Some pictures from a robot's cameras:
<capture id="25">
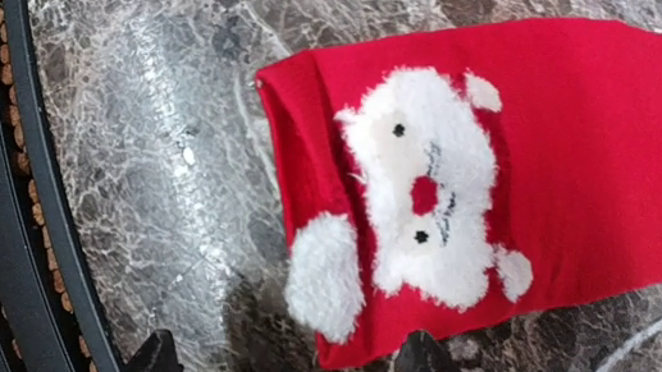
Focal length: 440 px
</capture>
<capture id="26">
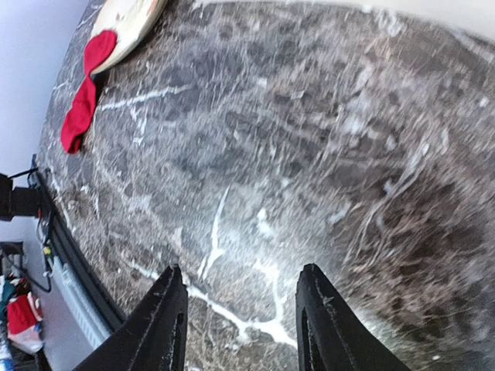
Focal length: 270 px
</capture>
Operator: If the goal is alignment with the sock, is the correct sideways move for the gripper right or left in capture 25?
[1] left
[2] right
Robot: [2] right
